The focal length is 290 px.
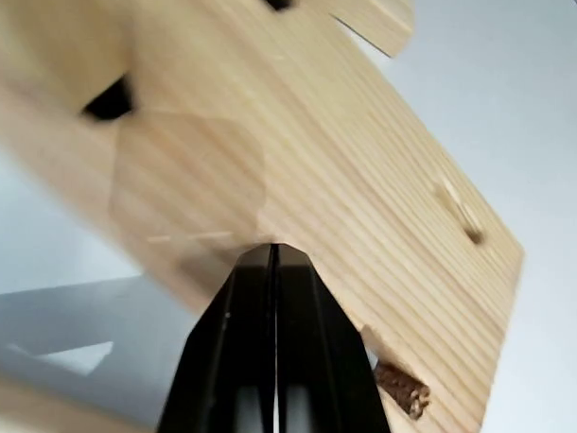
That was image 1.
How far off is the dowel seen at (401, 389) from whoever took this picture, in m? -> 0.114 meters
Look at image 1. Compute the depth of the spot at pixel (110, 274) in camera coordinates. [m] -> 0.087 meters
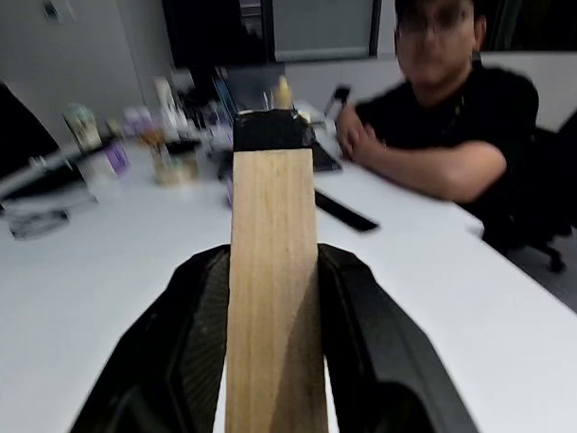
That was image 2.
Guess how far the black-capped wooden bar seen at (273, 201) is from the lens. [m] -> 0.100 meters
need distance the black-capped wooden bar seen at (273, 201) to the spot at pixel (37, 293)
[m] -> 0.462 meters
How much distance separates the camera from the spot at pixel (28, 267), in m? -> 0.445 meters
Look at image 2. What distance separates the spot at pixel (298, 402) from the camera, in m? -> 0.077 meters
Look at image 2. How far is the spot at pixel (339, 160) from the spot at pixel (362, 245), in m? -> 0.422 meters
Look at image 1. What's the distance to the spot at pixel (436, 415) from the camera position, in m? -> 0.117 meters
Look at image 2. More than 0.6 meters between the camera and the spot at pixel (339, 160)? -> yes
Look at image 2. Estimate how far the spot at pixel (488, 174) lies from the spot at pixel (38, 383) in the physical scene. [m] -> 0.733 meters
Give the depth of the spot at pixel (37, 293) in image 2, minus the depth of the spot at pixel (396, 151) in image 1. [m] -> 0.233 meters
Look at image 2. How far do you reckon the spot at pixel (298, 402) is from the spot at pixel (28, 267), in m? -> 0.559 meters
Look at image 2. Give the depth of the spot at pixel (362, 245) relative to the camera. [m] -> 0.467 meters
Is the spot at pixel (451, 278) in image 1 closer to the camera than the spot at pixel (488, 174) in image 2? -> yes
